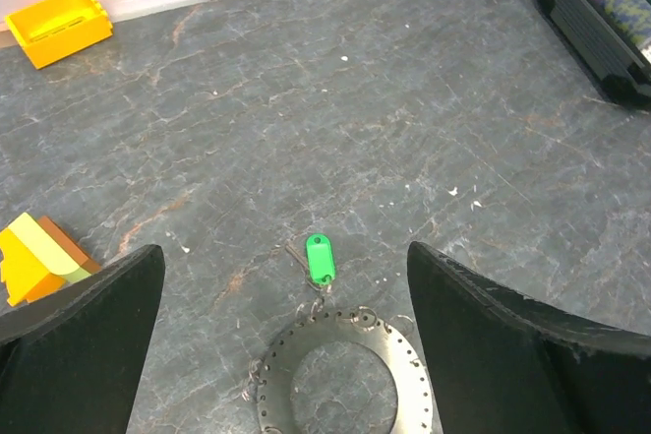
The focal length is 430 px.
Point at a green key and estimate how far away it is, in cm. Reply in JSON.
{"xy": [318, 246], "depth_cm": 39.5}
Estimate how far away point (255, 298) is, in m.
0.377
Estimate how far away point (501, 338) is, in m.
0.084
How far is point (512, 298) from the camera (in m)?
0.095
